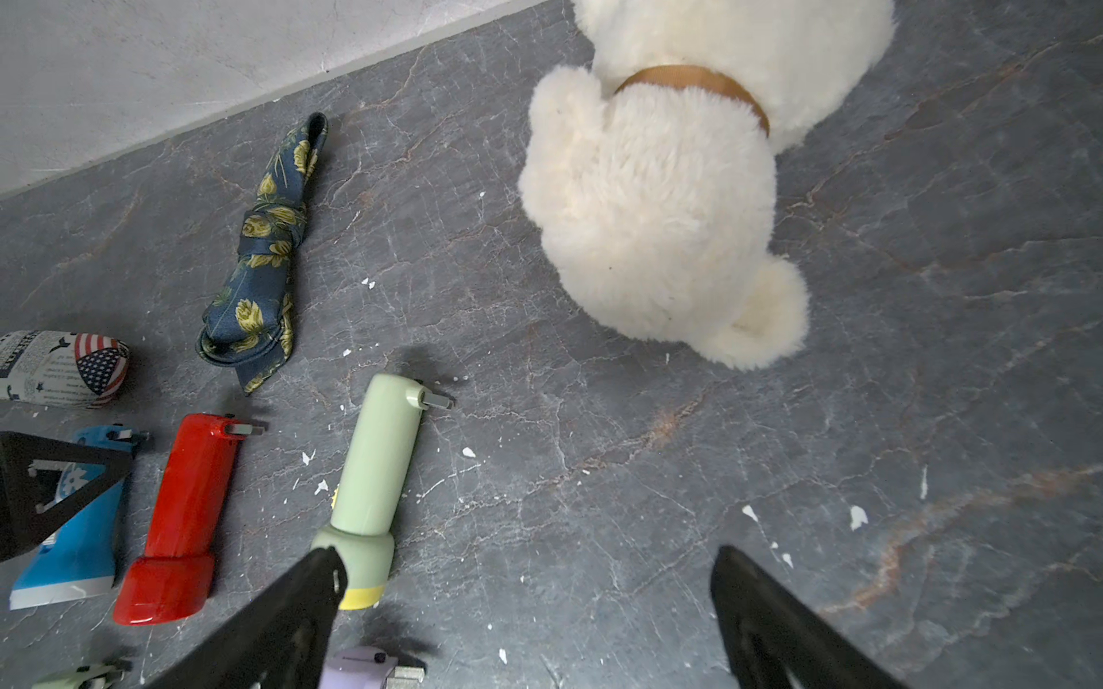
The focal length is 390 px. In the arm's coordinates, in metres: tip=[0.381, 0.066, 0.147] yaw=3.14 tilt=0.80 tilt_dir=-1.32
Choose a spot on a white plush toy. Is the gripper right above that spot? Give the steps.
White plush toy: pixel (656, 208)
Spot straight below the gripper: (592, 514)
Gap right in the picture ≈ 0.040 m
Gap up in the picture ≈ 0.113 m
Picture right, in the arm's axes = (cos(yaw), sin(yaw)) = (cos(3.14), sin(3.14)) = (-1.000, 0.002)
Picture up, in the arm's axes = (-sin(yaw), cos(yaw)) = (-0.002, -1.000)
Move = gap right × picture right + gap up × picture up = 0.040 × (-1.000, 0.002) + 0.113 × (-0.002, -1.000) = (-0.040, -0.113) m
New position = tip + move = (0.381, 0.066) + (-0.040, -0.113) = (0.341, -0.047) m
Distance to move = √((-0.040)² + (-0.113)²) = 0.120 m
Lined up (within 0.02 m)? 0.120 ≥ 0.02, so no
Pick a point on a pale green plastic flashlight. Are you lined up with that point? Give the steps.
Pale green plastic flashlight: pixel (382, 465)
Spot straight below the gripper: (592, 514)
Gap right in the picture ≈ -0.118 m
Gap up in the picture ≈ 0.024 m
Picture right, in the arm's axes = (cos(yaw), sin(yaw)) = (cos(3.14), sin(3.14)) = (-1.000, 0.002)
Picture up, in the arm's axes = (-sin(yaw), cos(yaw)) = (-0.002, -1.000)
Move = gap right × picture right + gap up × picture up = -0.118 × (-1.000, 0.002) + 0.024 × (-0.002, -1.000) = (0.118, -0.024) m
New position = tip + move = (0.381, 0.066) + (0.118, -0.024) = (0.499, 0.042) m
Distance to move = √(0.118² + (-0.024)²) = 0.120 m
Lined up (within 0.02 m)? 0.120 ≥ 0.02, so no
